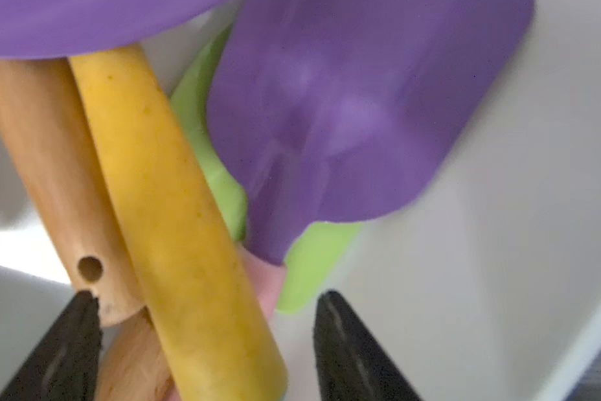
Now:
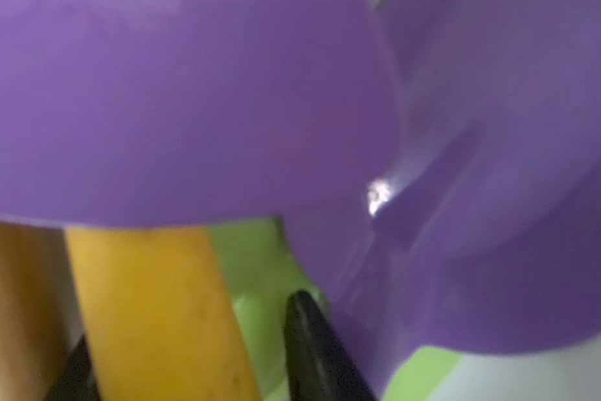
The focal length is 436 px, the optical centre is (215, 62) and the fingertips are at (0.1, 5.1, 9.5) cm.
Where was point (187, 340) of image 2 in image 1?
[178, 173]
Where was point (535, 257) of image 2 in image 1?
[384, 156]
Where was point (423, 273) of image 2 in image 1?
[311, 169]
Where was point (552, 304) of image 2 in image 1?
[394, 186]
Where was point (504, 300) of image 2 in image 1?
[366, 181]
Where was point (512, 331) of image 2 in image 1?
[374, 201]
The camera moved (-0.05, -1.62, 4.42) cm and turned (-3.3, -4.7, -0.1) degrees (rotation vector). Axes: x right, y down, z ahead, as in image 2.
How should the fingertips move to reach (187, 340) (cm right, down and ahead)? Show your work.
Same point in image 1: (178, 173)
Lens distortion: small
Without the rotation = (178, 173) rotated by (3.3, 4.7, 0.1) degrees = (214, 146)
Parallax in y = 146 - 340 = -194 px
Pixels from centre = 146 - 62 = 84 px
Depth = (focal length * move down - pixels from centre * move ahead) / parallax = (436 * (-1.62) - 84 * 4.42) / (-194) = (-706.32 - 371.28) / (-194) = -1077.6 / (-194) = 5.6 cm
Right of the camera: about -0.4 cm
Down from the camera: about 3.3 cm
From the fingertips = (right, down, depth) - fingertips = (-0.4, 3.3, 5.6) - (0.1, 5.1, 9.5) = (-0.5, -1.8, -3.9) cm
Between the fingers? no
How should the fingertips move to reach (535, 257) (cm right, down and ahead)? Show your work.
Same point in image 1: (384, 156)
Lens distortion: small
Without the rotation = (384, 156) rotated by (3.3, 4.7, 0.1) degrees = (424, 133)
Parallax in y = 133 - 257 = -124 px
Pixels from centre = 133 - 62 = 71 px
Depth = (focal length * move down - pixels from centre * move ahead) / parallax = (436 * (-1.62) - 71 * 4.42) / (-124) = (-706.32 - 313.82) / (-124) = -1020.14 / (-124) = 8.2 cm
Right of the camera: about 6.1 cm
Down from the camera: about 3.4 cm
From the fingertips = (right, down, depth) - fingertips = (6.1, 3.4, 8.2) - (0.1, 5.1, 9.5) = (6.0, -1.7, -1.3) cm
Between the fingers? no
